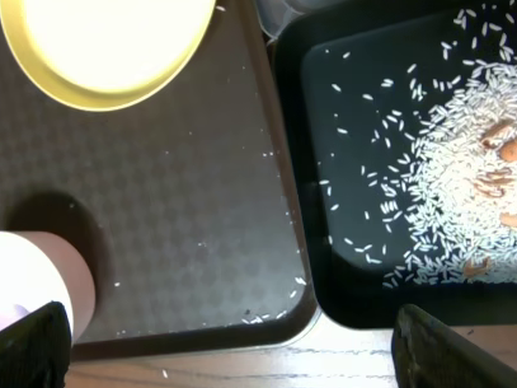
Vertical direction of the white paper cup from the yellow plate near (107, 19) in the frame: down
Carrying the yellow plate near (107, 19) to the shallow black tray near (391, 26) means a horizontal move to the right in the frame.
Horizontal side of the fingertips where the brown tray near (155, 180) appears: left
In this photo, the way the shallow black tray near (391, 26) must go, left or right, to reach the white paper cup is left.
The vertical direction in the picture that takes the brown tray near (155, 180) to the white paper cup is down.
